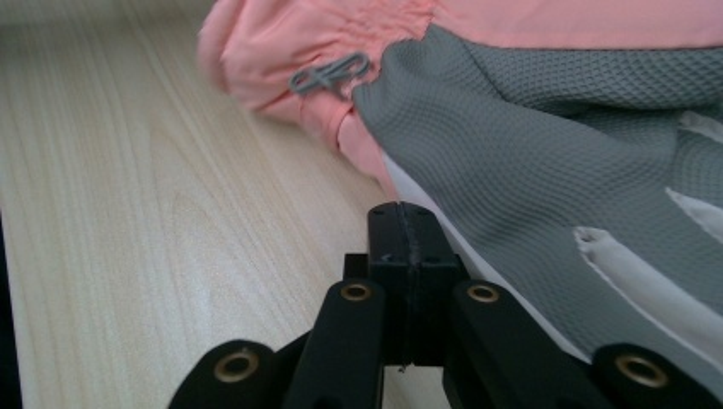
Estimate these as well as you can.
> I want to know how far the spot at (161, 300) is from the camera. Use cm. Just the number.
12.9
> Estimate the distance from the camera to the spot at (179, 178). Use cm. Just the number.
15.2
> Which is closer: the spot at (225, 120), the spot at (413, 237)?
spot at (413, 237)
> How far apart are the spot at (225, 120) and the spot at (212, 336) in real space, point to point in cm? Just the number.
9.1
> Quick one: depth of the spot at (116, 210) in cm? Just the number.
14.8
